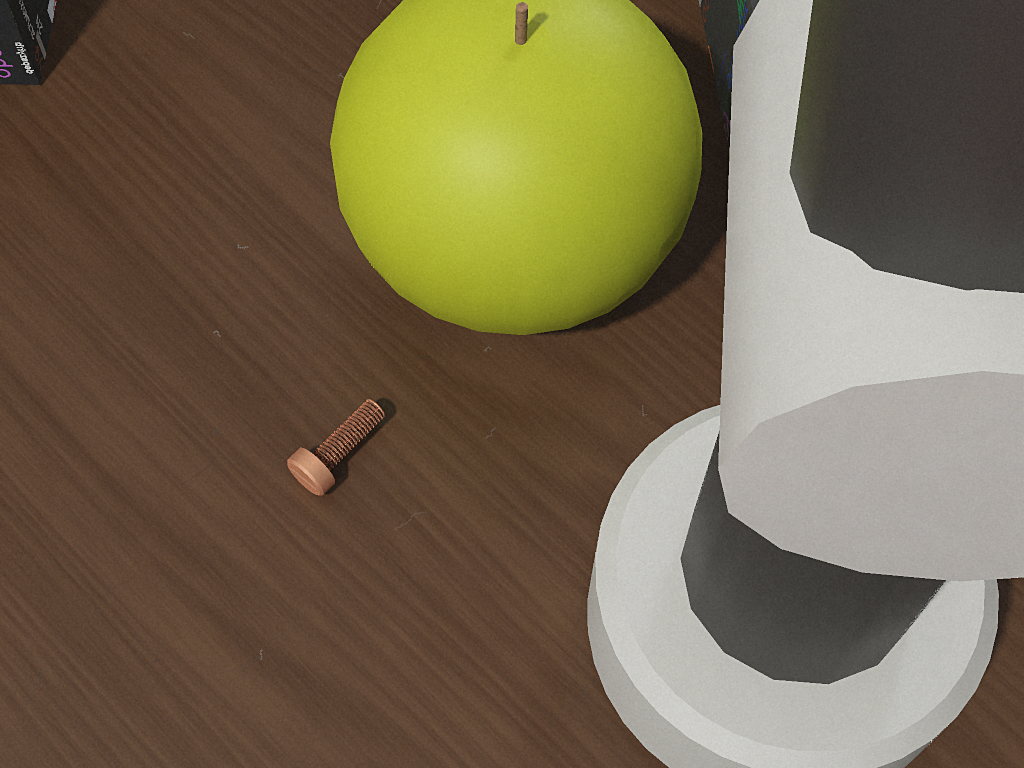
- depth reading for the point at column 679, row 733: 30.4 cm
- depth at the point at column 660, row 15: 42.5 cm
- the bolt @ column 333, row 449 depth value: 35.4 cm
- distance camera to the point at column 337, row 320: 37.9 cm
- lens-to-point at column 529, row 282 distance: 32.8 cm
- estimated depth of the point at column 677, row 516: 31.9 cm
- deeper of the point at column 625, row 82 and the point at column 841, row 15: the point at column 625, row 82
